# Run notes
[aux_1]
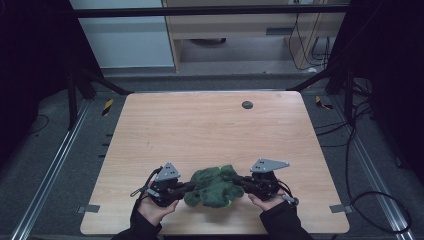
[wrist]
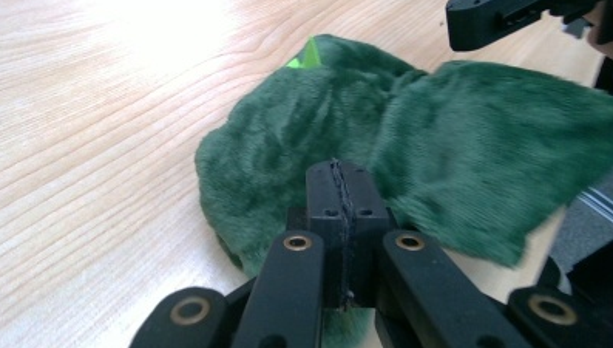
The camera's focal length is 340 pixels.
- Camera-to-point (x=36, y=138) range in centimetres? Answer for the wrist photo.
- roughly 19.1 cm
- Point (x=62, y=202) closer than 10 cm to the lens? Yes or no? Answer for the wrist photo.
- no
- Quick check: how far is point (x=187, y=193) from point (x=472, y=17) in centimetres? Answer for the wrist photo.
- roughly 17.0 cm
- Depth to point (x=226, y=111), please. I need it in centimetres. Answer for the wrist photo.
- roughly 22.8 cm
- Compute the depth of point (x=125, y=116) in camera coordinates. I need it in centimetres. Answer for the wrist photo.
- roughly 21.0 cm
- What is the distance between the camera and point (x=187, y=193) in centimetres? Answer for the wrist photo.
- roughly 19.2 cm
